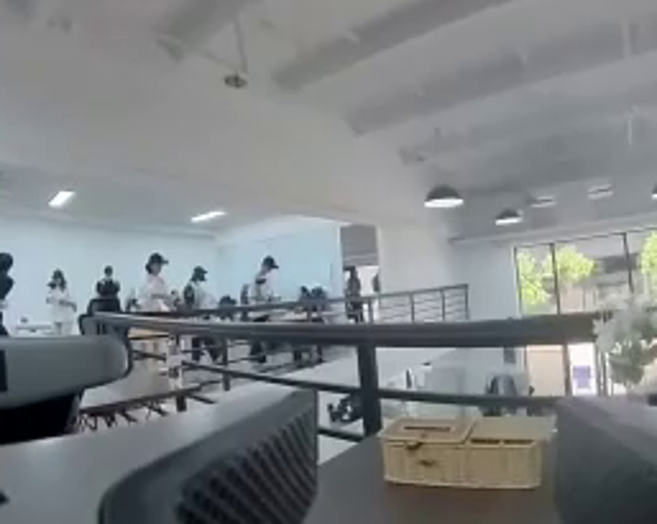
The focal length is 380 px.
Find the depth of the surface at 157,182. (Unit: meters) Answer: Approximately 3.786 meters.
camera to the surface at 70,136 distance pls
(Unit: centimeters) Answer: I'd say 310.0 centimeters.
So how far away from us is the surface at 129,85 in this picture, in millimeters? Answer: About 3483 millimeters.
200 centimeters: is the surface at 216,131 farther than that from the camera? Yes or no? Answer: yes
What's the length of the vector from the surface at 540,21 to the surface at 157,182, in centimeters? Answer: The distance is about 434.3 centimeters.
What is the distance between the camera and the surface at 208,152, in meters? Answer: About 4.193 meters from the camera.
